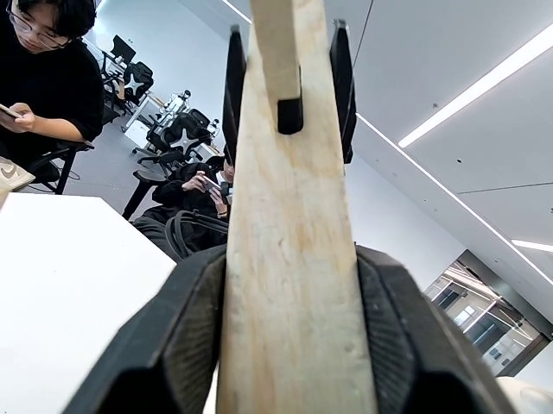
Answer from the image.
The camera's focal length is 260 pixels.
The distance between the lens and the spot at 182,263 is 0.075 m.
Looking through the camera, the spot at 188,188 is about 1.324 m away.
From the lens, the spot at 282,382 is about 0.068 m away.
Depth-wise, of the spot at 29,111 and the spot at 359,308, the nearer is the spot at 359,308.
